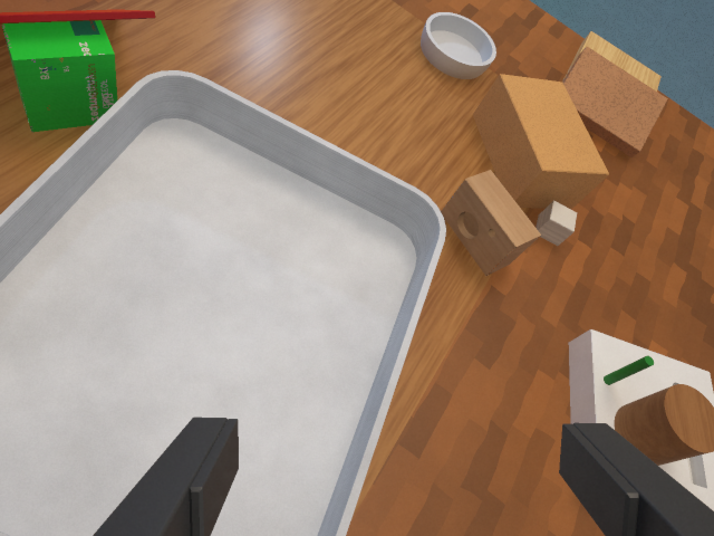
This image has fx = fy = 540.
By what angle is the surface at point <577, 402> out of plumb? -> Approx. 0°.
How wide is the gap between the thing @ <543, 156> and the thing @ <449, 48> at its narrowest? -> Approx. 0.05 meters.
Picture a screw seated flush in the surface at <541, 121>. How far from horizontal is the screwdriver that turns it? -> Approx. 90°.
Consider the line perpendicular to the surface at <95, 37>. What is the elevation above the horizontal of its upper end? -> Approx. 90°.
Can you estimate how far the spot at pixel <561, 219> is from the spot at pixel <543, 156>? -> Approx. 0.05 meters.
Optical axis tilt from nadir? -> Approx. 35°.
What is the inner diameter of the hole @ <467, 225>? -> Approx. 0.02 meters.
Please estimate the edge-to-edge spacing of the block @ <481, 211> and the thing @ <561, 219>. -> Approx. 0.04 meters.
